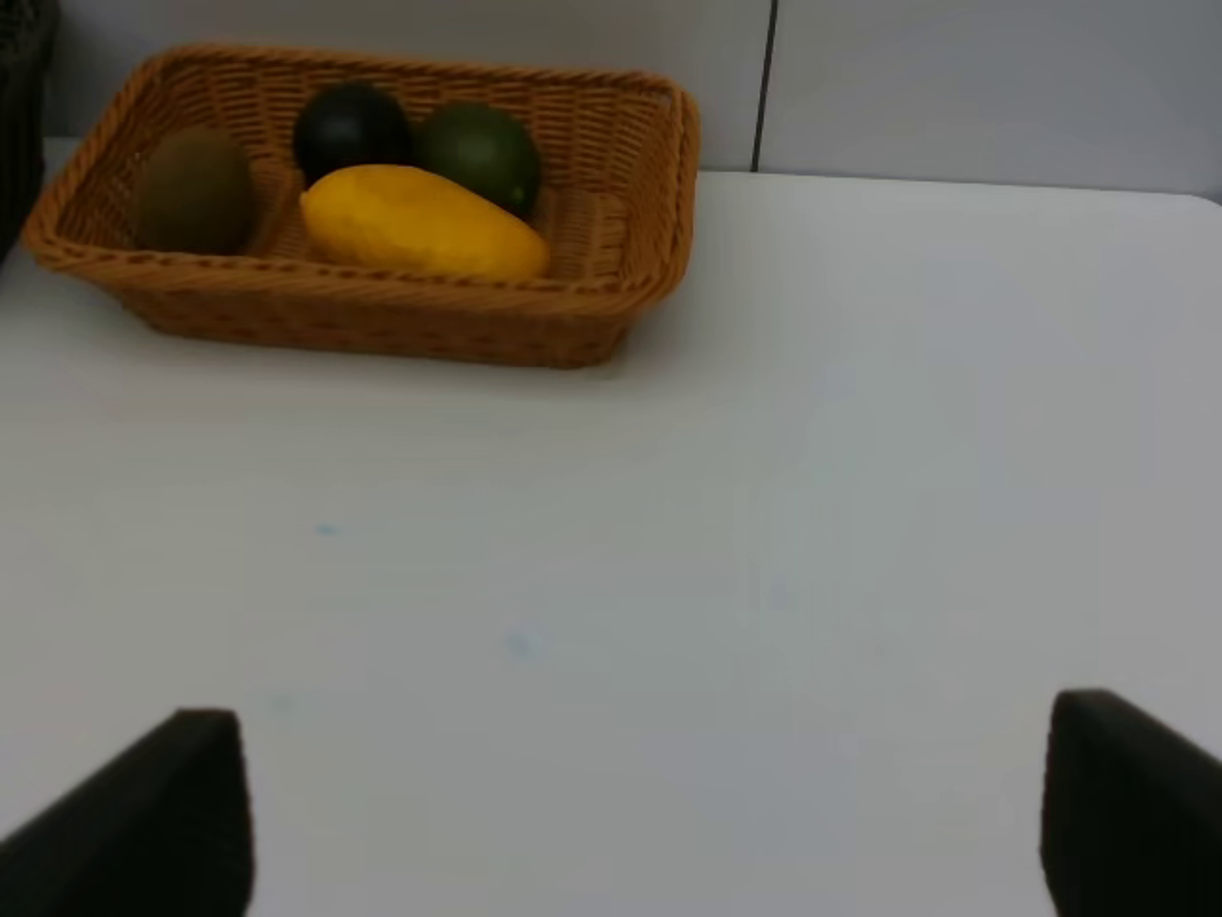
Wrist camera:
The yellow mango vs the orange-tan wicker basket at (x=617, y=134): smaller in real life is the yellow mango.
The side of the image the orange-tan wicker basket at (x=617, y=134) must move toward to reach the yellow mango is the left.
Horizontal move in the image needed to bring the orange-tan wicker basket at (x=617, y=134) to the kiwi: left.
